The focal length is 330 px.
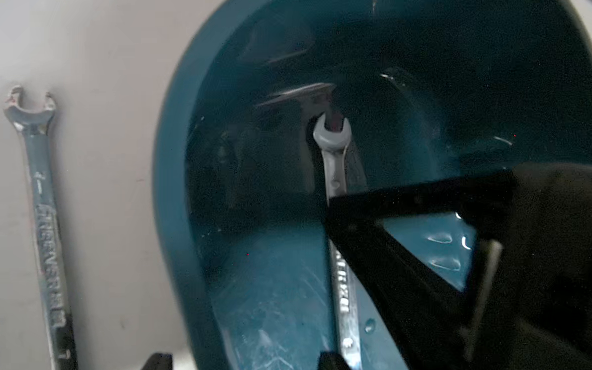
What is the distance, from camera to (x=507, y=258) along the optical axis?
0.243 feet

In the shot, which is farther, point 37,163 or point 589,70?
point 589,70

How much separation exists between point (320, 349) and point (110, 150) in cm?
11.3

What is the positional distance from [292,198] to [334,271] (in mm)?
35

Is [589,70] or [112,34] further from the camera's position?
[589,70]

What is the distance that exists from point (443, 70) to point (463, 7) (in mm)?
35

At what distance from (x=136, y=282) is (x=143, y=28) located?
0.289ft

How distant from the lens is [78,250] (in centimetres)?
10.4

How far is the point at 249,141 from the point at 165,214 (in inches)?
2.66

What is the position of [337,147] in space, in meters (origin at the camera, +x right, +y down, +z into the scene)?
(0.016, -0.015, 0.145)

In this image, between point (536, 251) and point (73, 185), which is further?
point (73, 185)

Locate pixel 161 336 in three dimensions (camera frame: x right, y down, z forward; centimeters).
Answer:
(-4.9, 5.2, 11.7)

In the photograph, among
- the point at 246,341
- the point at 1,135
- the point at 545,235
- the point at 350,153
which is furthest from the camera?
the point at 350,153

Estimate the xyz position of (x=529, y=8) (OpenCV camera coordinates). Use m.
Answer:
(0.084, -0.061, 0.135)

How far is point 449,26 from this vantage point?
0.139 m

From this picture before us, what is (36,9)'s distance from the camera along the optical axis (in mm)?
100

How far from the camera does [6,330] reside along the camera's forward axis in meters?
0.093

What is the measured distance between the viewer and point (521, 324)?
0.225 feet

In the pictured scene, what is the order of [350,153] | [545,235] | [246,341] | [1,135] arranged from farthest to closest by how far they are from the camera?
[350,153] → [246,341] → [1,135] → [545,235]

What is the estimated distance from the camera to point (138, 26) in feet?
0.382

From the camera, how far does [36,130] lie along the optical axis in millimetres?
99

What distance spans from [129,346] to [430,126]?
6.36 inches

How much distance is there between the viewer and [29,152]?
0.098m
